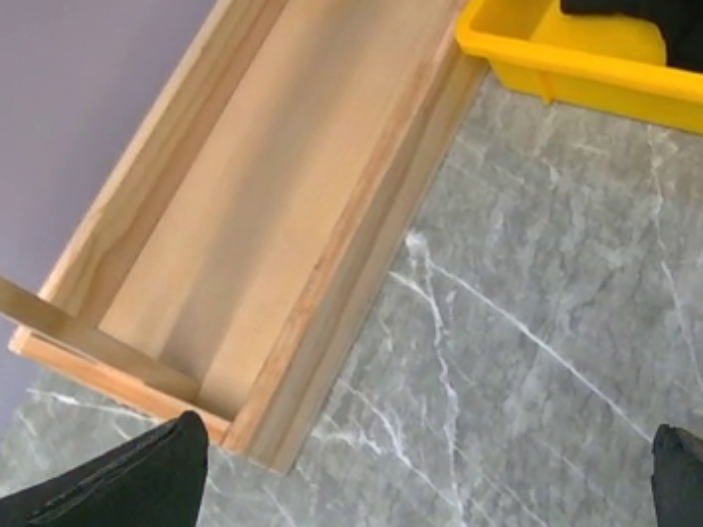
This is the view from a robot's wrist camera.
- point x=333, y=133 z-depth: 24.2 inches
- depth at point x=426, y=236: 20.9 inches
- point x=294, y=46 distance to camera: 27.0 inches
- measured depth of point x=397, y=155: 20.3 inches
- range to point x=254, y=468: 19.9 inches
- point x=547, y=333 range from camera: 17.9 inches
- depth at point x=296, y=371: 18.8 inches
